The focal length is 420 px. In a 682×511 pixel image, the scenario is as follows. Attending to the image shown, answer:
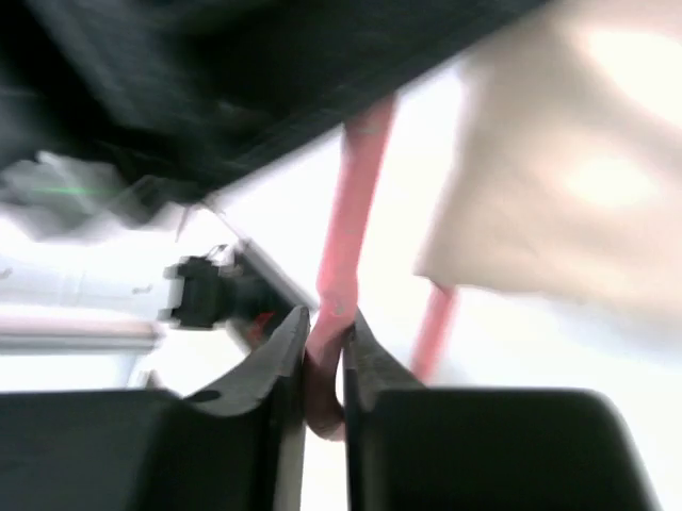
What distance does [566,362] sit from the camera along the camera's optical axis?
11.78 inches

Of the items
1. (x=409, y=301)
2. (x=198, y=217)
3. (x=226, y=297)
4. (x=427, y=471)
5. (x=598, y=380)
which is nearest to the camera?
(x=427, y=471)

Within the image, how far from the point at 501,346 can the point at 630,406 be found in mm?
92

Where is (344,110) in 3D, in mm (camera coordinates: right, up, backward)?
(0, 24, -67)

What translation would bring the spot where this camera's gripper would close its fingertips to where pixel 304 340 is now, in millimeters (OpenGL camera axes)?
(-5, -2, 38)

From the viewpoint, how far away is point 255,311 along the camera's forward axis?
0.565 metres

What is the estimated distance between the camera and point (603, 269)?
28.5cm

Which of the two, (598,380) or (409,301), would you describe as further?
(409,301)

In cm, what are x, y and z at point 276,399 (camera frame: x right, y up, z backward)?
(-1.1, -2.4, -7.1)

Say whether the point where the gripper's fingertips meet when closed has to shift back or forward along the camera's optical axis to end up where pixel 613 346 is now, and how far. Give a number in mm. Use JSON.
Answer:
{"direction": "forward", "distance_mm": 131}

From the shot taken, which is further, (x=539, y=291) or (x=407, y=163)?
(x=407, y=163)

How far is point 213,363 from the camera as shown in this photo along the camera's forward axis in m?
0.649

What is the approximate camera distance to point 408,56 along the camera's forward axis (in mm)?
69

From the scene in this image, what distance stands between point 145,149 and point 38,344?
790mm

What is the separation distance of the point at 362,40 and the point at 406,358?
35.9 centimetres

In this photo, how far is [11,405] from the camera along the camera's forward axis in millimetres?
33

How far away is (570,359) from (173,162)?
312 millimetres

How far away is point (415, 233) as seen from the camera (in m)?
0.412

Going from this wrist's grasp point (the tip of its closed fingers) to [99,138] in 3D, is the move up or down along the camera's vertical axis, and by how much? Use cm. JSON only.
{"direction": "up", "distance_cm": 3.6}

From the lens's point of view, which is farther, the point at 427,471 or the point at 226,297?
the point at 226,297

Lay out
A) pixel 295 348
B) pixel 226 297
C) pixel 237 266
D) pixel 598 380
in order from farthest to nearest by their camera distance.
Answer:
pixel 237 266
pixel 226 297
pixel 598 380
pixel 295 348

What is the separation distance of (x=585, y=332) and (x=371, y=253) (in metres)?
0.217

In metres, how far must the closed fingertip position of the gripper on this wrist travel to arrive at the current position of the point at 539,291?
0.219

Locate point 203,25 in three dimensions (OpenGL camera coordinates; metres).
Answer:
(-0.020, 0.034, -0.061)

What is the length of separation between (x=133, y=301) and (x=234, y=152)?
0.437 meters

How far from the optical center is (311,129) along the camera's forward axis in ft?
0.219

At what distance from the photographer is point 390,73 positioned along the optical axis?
69 mm
